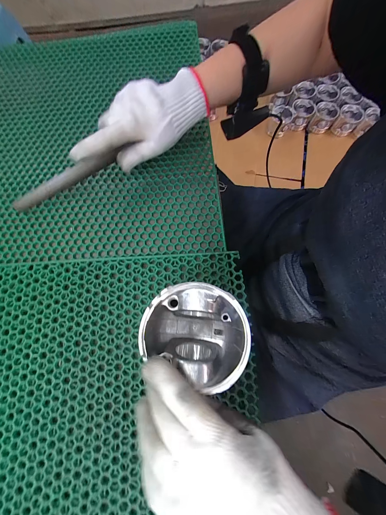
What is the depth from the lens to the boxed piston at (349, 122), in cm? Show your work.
Edges: (356, 105), (339, 136)
True span across the view ≈ 15.4 cm
Apparent span = √((356 - 339)² + (136 - 105)²) = 35 px
Focal length ≈ 200 px
Depth = focal length · true span / apparent span = 200 · 15.4 / 35 = 88.0 cm
